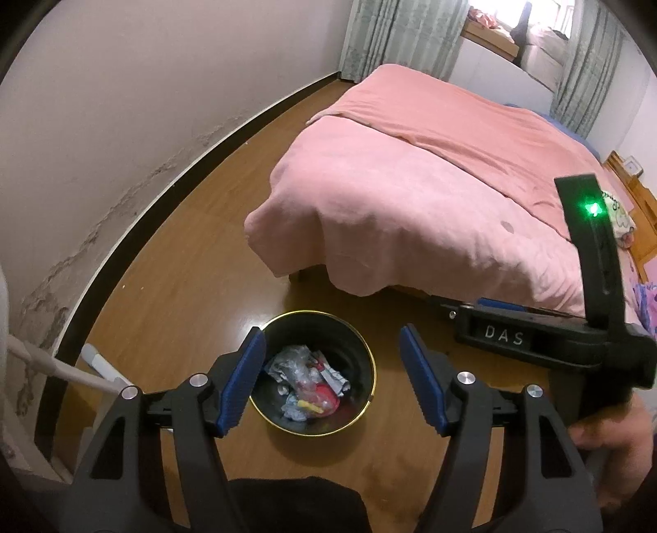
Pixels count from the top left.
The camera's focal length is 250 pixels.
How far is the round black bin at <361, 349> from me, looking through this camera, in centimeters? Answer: Estimated at 48.8 cm.
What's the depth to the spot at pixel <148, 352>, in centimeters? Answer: Its depth is about 59.1 cm.
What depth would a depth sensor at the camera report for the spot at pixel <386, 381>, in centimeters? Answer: Looks like 68.2 cm.
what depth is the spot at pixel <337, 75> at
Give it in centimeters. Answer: Maybe 219.0 cm.
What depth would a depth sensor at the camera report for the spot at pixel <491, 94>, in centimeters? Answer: Estimated at 174.5 cm.
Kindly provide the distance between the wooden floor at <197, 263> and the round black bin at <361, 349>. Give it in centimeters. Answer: approx 63.4 cm
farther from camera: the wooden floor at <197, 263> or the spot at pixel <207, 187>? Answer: That would be the spot at pixel <207, 187>.
